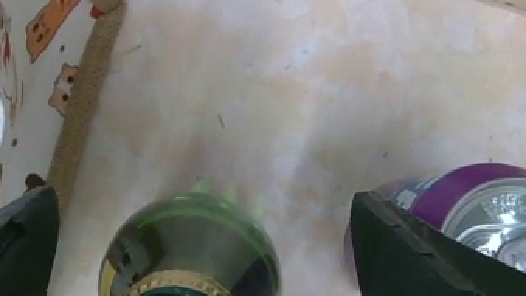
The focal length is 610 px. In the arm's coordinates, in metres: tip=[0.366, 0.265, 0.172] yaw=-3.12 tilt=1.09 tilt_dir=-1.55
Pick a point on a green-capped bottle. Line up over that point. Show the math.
Green-capped bottle: at (188, 284)
Going straight down, the gripper lands at: (211, 232)
Gap right in the picture ≈ -0.002 m
Gap up in the picture ≈ -0.018 m
Picture right, in the arm's axes = (cos(yaw), sin(yaw)) = (cos(-3.12), sin(-3.12)) = (-1.000, -0.022)
Picture up, in the arm's axes = (-sin(yaw), cos(yaw)) = (0.022, -1.000)
Move = gap right × picture right + gap up × picture up = -0.002 × (-1.000, -0.022) + (-0.018) × (0.022, -1.000) = (0.002, 0.018) m
Target = tip + move = (0.366, 0.265) + (0.002, 0.018) = (0.368, 0.283) m
Distance to move = √(0.002² + 0.018²) = 0.018 m
Already lined up (within 0.02 m)? 0.018 < 0.02, so yes
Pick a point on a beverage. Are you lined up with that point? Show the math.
Beverage: at (506, 211)
Going straight down, the gripper lands at: (211, 232)
Gap right in the picture ≈ 0.092 m
Gap up in the picture ≈ 0.001 m
Picture right, in the arm's axes = (cos(yaw), sin(yaw)) = (cos(-3.12), sin(-3.12)) = (-1.000, -0.022)
Picture up, in the arm's axes = (-sin(yaw), cos(yaw)) = (0.022, -1.000)
Move = gap right × picture right + gap up × picture up = 0.092 × (-1.000, -0.022) + 0.001 × (0.022, -1.000) = (-0.092, -0.003) m
Target = tip + move = (0.366, 0.265) + (-0.092, -0.003) = (0.274, 0.262) m
Distance to move = √((-0.092)² + (-0.003)²) = 0.092 m
Lined up (within 0.02 m)? 0.092 ≥ 0.02, so no
